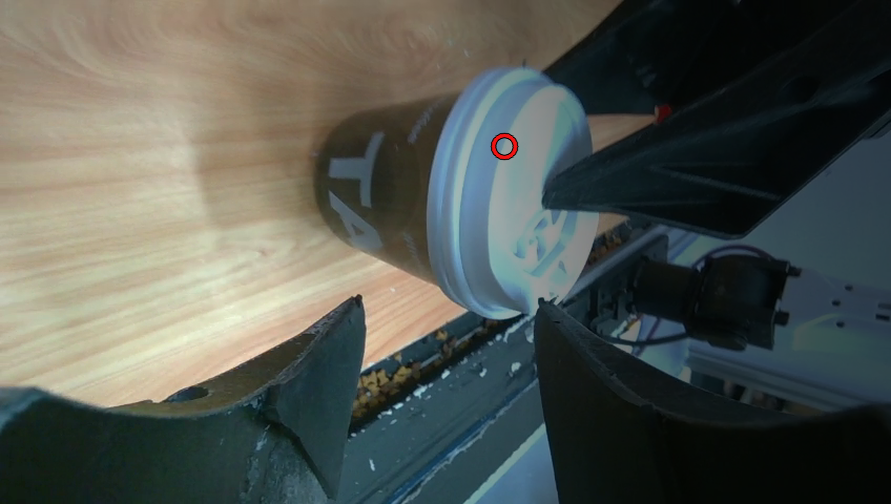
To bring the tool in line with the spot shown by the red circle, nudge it right.
